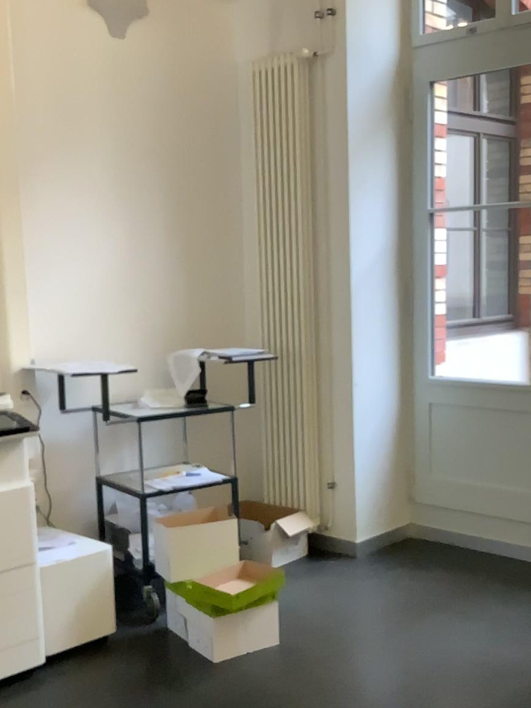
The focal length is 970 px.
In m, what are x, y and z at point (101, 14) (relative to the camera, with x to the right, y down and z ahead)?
(-0.79, -1.65, 4.80)

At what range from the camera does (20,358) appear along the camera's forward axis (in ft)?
14.9

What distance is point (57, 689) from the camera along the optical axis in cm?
357

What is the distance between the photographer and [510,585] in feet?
14.9

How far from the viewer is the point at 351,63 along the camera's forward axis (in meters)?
4.99

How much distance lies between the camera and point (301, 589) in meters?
4.63

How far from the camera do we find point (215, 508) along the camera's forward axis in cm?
444

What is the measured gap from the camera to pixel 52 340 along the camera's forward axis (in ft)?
15.3

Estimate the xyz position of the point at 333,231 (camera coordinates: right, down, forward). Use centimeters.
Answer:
(34, -62, 494)

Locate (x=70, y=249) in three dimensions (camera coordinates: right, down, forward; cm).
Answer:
(-94, -50, 473)

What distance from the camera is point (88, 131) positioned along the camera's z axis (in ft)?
15.7

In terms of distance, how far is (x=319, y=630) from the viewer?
4.07 meters

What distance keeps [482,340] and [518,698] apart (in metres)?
2.07
